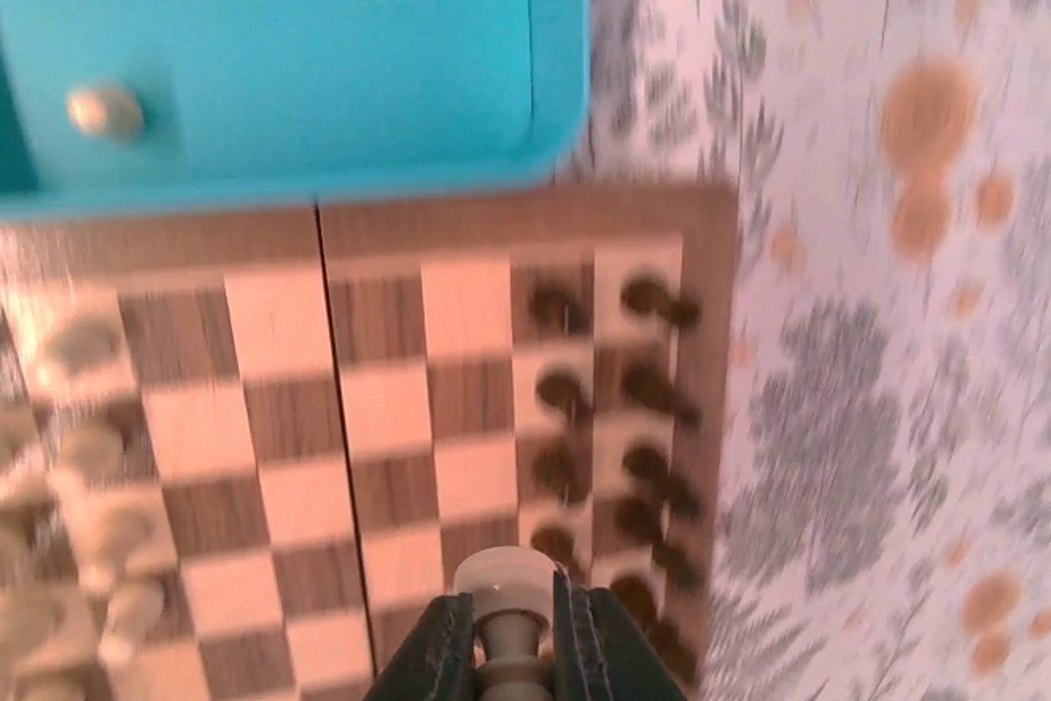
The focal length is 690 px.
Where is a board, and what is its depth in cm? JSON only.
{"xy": [314, 393], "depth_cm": 21.9}
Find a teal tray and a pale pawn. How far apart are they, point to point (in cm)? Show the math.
Teal tray: at (318, 99), depth ≈ 21.4 cm
Pale pawn: at (135, 603), depth ≈ 21.8 cm
Gap in the image plane ≈ 17.1 cm
Depth gap = 21.8 - 21.4 = 0.4 cm
Total distance = √(gap in the image plane² + depth gap²) = √(17.1² + 0.4²) = 17.1 cm
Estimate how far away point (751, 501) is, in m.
0.32
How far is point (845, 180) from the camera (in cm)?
27.5
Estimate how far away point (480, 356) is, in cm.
23.1
